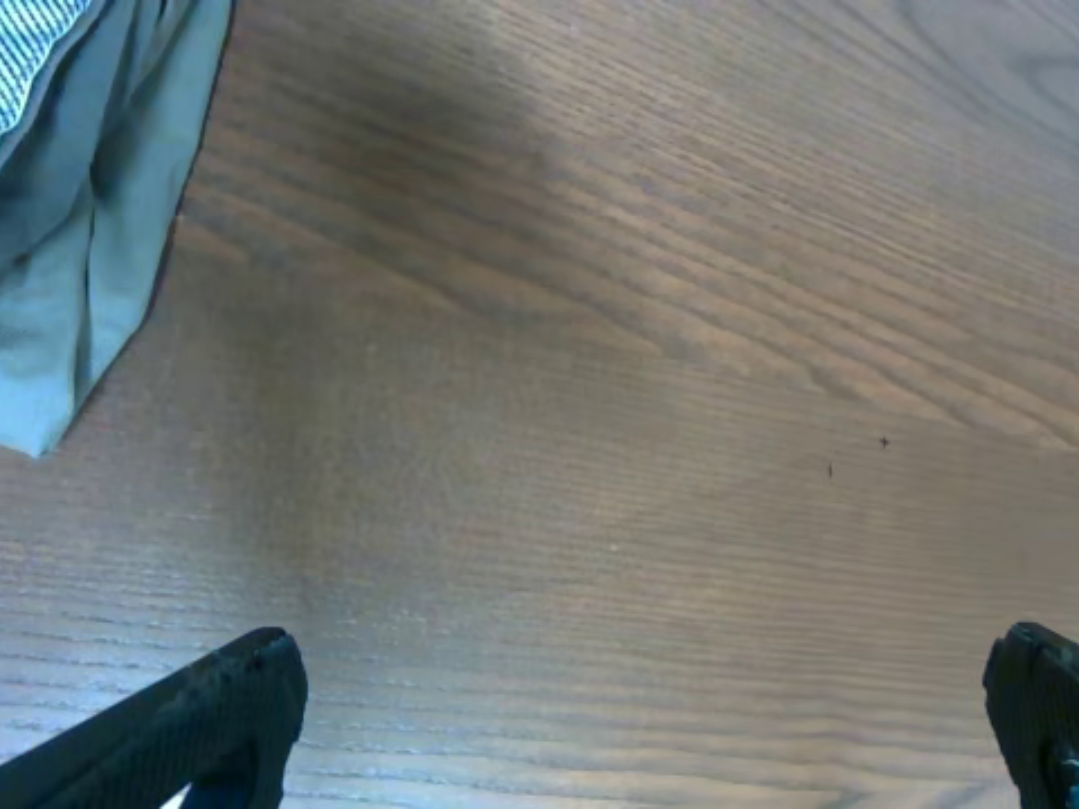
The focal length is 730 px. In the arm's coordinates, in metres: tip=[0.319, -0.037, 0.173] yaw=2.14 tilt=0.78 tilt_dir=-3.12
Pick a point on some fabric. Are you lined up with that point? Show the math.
Fabric: at (16, 367)
Spot straight below the gripper: (401, 586)
Error right in the image ≈ -0.108 m
Error up in the image ≈ 0.061 m
Image right, in the arm's axes = (cos(yaw), sin(yaw)) = (cos(2.14), sin(2.14)) = (-0.539, 0.842)
Image up, in the arm's axes = (-sin(yaw), cos(yaw)) = (-0.842, -0.539)
Move = error right * image right + error up * image up = -0.108 * (-0.539, 0.842) + 0.061 * (-0.842, -0.539) = (0.007, -0.124) m
New position = tip + move = (0.319, -0.037) + (0.007, -0.124) = (0.326, -0.161) m
Length of the move = sqrt(0.007^2 + (-0.124)^2) = 0.124 m
Lined up (within 0.02 m)? 0.124 >= 0.02, so no
